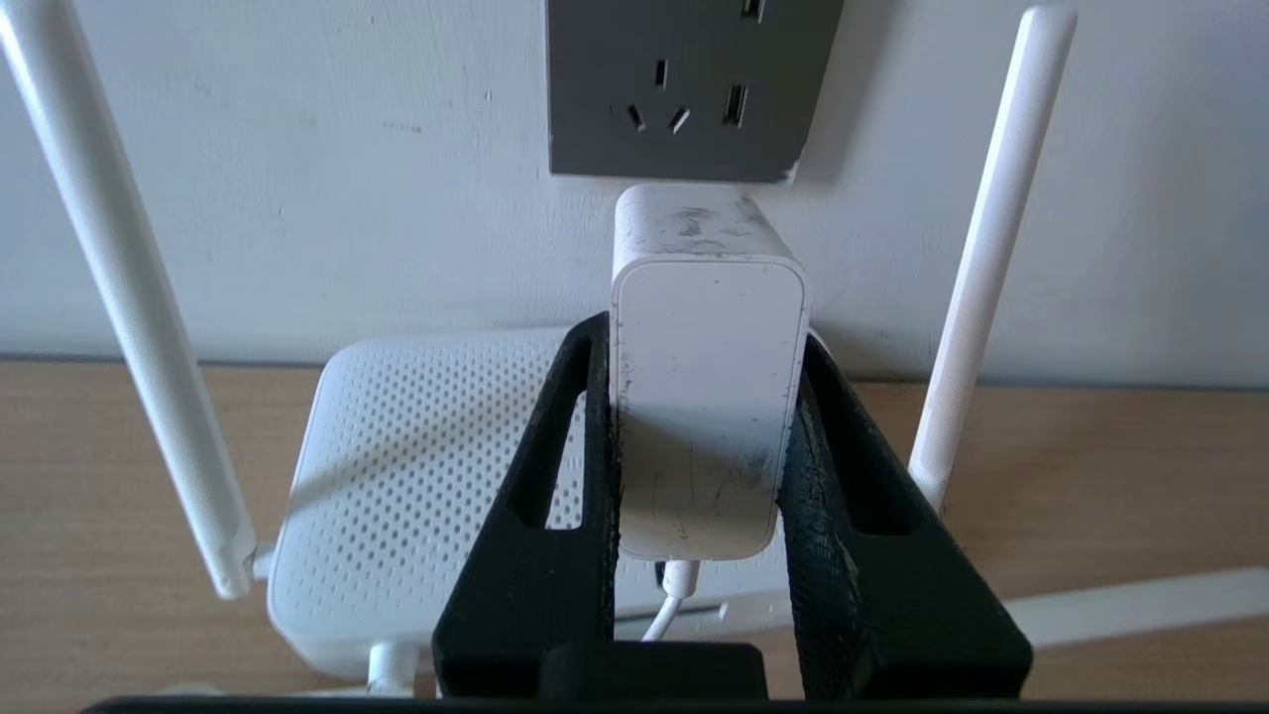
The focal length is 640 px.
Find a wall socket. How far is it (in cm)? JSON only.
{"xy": [684, 90], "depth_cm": 20.8}
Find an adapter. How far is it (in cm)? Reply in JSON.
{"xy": [707, 387], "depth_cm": 10.0}
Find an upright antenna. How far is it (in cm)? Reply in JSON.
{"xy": [981, 249], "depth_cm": 18.7}
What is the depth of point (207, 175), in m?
0.228
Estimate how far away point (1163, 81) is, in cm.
22.6
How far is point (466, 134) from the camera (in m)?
0.223
